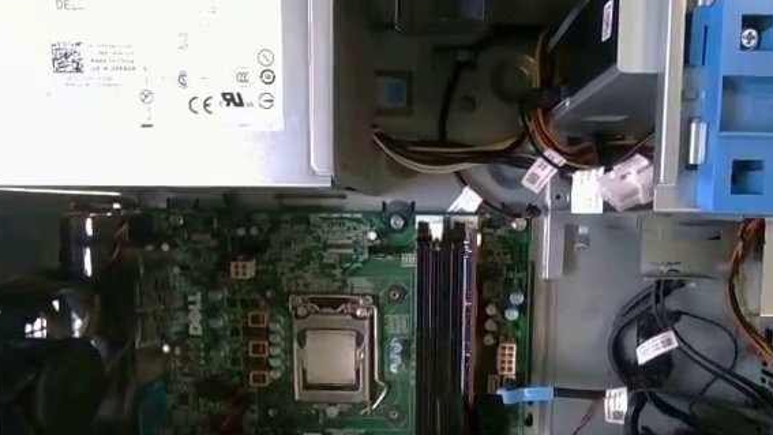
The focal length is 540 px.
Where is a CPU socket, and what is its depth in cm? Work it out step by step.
Position in the image: (333, 326)
Opposite edges: (332, 295), (335, 403)
Span in pixels = √((335 - 332)² + (403 - 295)²) = 108 px
Actual span ≈ 6.6 cm
Distance = focal length × actual span / span in pixels = 540 × 6.6 / 108 = 33.0 cm
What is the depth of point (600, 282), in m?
0.34
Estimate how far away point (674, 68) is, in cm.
16.6
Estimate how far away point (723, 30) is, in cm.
16.1
